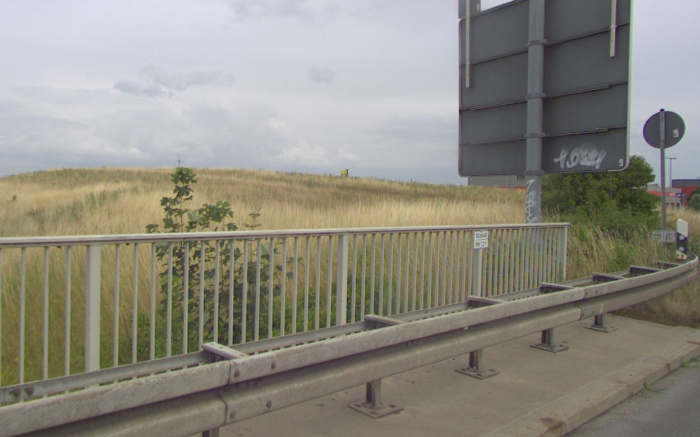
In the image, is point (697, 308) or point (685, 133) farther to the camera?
point (685, 133)

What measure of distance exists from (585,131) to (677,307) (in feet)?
13.9

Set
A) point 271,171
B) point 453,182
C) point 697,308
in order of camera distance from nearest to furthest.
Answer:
1. point 697,308
2. point 453,182
3. point 271,171

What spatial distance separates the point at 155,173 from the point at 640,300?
45929mm

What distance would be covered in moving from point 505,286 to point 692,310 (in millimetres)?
2460

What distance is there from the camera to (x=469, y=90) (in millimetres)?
13085

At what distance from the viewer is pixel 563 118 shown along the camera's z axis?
11324 mm

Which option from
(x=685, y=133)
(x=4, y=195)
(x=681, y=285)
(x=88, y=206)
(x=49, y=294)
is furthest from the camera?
(x=4, y=195)

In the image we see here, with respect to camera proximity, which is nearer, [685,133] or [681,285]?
[681,285]

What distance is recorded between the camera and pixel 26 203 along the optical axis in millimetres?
29176

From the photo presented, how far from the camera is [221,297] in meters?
10.6

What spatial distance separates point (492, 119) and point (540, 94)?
142cm

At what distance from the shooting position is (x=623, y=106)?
1044 cm

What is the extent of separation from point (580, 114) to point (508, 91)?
66.6 inches

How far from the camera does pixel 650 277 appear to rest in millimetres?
6642

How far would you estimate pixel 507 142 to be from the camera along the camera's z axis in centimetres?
1229

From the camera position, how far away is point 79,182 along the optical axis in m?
42.4

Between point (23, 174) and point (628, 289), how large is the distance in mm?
61684

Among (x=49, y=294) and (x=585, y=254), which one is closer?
(x=585, y=254)

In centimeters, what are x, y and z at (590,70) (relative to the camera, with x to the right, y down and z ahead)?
(435, -262, 1088)

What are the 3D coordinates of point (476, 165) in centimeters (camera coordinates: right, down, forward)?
(277, -114, 1294)

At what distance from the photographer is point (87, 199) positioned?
27.2m

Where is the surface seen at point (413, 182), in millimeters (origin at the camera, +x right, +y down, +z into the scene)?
(4877, -2735, 45105)
